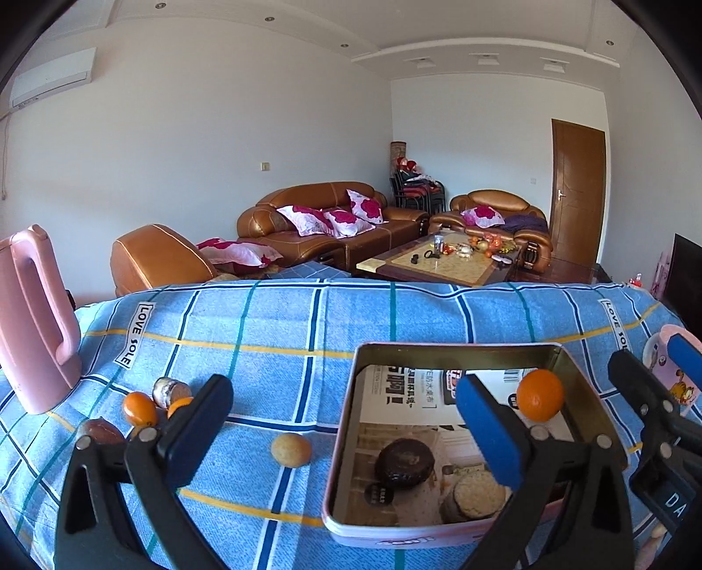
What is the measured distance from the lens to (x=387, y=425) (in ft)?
0.638

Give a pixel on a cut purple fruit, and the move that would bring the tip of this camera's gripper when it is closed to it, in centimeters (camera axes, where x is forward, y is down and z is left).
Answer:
(476, 493), offset (-2.4, 7.3, -7.4)

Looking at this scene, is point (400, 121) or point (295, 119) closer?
point (295, 119)

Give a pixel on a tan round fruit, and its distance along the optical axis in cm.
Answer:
[290,449], 15.9 cm

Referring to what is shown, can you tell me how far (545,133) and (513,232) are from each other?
1.834 meters

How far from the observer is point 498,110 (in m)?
2.723

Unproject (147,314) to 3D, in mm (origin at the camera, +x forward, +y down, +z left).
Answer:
(284, 19, 257)

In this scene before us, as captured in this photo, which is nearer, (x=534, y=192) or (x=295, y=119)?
(x=295, y=119)

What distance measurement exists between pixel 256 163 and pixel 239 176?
239 millimetres

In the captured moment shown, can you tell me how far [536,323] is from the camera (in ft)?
0.791

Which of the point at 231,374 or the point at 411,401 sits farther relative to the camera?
the point at 231,374

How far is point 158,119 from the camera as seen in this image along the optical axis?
1409 mm

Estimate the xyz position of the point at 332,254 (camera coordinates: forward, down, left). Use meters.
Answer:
(2.022, -0.347, 0.080)

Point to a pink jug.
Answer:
[33,324]

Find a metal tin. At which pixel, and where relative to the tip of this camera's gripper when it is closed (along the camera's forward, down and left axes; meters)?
(456, 350), offset (0.081, 0.008, -0.097)

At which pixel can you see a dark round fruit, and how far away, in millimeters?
(404, 458), 144 millimeters

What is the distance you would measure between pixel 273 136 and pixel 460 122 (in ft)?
9.311

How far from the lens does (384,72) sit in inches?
123.16

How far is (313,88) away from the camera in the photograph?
8.080ft

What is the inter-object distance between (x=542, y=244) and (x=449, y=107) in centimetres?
257.3

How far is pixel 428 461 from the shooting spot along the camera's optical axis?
5.44 inches

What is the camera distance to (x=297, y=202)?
246.1cm
